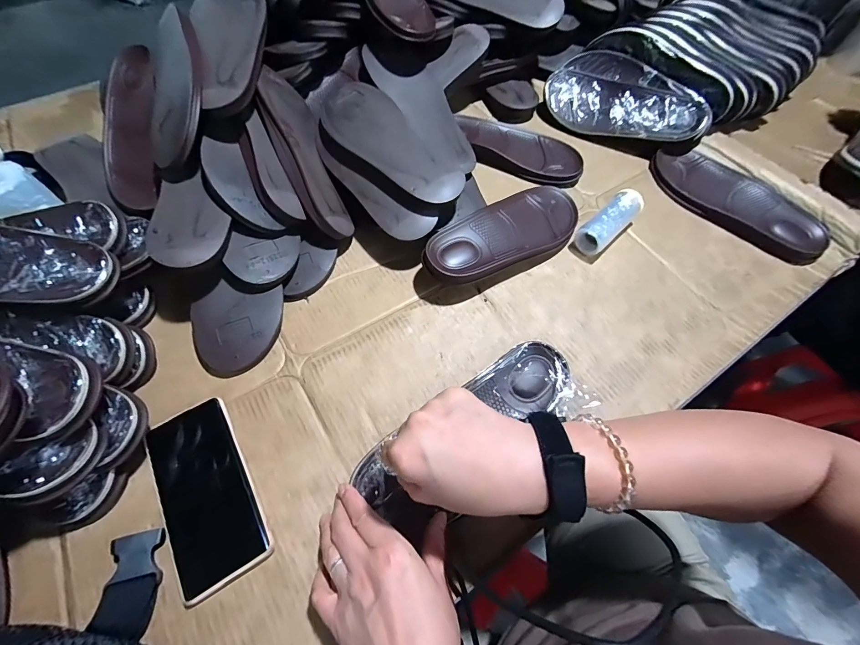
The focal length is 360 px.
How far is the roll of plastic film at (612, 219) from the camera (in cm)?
49.5
